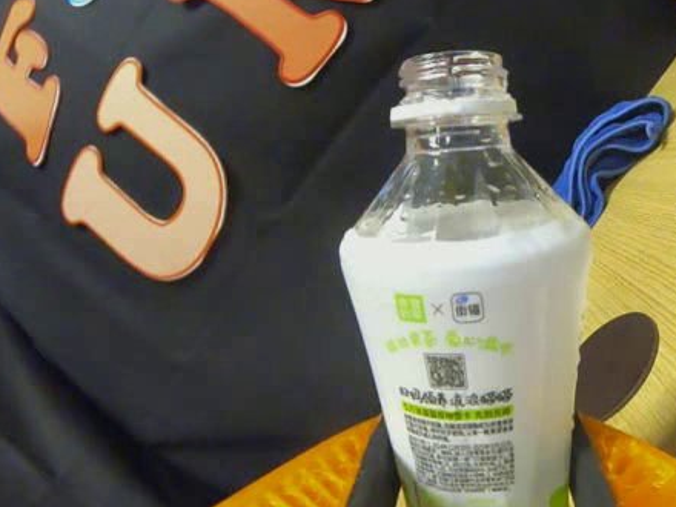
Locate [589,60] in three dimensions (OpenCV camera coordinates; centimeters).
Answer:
(31.5, -28.7, 52.9)

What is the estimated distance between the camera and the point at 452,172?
100 millimetres

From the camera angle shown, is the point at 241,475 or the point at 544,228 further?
the point at 241,475

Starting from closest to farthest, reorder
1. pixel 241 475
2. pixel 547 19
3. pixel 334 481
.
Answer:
1. pixel 334 481
2. pixel 547 19
3. pixel 241 475

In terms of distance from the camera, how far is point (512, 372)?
3.72 inches

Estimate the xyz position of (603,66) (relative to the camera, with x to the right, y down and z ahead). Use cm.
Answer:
(33.6, -27.9, 52.9)

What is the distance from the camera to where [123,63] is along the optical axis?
68.7 cm

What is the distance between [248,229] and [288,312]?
14.6 centimetres

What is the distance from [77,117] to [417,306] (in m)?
0.862

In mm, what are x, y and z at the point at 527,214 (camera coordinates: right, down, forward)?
(38, -9, 92)

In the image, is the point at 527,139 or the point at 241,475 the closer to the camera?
the point at 527,139

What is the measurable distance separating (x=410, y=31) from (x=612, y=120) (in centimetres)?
28.2

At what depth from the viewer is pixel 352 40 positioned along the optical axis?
0.573m

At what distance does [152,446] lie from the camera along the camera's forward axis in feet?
2.735

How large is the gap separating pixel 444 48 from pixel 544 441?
577 millimetres

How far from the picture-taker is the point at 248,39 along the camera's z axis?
0.613 m

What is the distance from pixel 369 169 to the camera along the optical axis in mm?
625

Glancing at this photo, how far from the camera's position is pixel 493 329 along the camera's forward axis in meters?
0.091

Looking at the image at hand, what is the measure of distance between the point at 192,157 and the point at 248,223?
136 mm

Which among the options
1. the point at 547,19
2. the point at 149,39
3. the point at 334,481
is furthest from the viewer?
the point at 149,39

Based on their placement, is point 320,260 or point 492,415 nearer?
point 492,415

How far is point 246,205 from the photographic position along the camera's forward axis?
2.232 feet

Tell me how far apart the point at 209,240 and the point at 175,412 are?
381 mm
